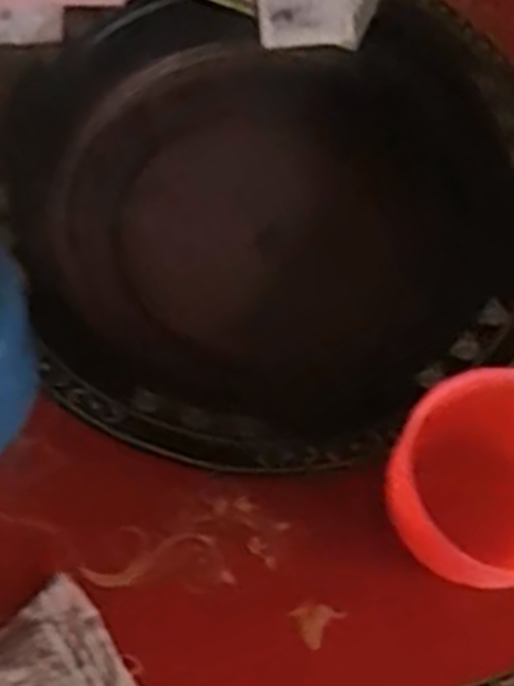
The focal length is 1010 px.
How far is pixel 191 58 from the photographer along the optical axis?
73.6 cm

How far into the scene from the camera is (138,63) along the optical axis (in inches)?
28.67

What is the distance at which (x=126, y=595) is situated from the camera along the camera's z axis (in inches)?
22.36

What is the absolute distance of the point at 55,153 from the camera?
69.9cm

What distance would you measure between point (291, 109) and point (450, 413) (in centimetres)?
27.7

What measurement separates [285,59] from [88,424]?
0.994 feet

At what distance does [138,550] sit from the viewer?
0.578 meters

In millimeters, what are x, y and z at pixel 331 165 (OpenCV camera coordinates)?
(51, -127, 731)

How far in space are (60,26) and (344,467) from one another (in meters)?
0.367

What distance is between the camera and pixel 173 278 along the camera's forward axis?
0.719 metres

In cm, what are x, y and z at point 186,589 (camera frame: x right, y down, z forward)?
(-4.1, 13.9, 57.4)

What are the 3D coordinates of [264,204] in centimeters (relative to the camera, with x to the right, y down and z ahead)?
(0.4, -10.1, 73.6)

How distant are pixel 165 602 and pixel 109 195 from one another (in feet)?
0.976

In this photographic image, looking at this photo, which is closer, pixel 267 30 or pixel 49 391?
pixel 49 391

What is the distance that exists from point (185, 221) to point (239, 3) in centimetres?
16.1

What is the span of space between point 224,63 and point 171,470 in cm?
31.3

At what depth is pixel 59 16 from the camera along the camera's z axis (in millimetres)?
704

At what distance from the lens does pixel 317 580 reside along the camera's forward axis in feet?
1.920

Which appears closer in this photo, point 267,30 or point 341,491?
point 341,491

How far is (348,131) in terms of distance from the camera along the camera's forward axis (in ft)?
2.395

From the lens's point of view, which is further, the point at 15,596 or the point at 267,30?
the point at 267,30
